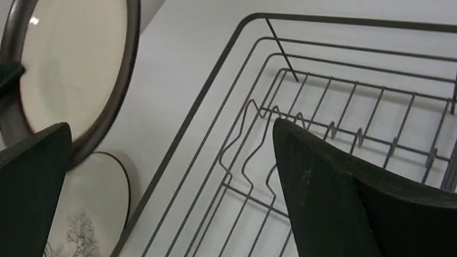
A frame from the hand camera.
[request] If the image centre were the origin and the x-axis pointed right, would the rack at pixel x=380, y=88's x value be negative or positive?
[reply] positive
[request] Suppose you trimmed away the right half of the picture. Would most of the rack at pixel x=380, y=88 remain?
[reply] no
[request] Of the two upright gridlines in a rule-of-thirds overlay, which one, right or left, is closer to the black-rimmed cream-centred plate at pixel x=72, y=29?
[reply] left
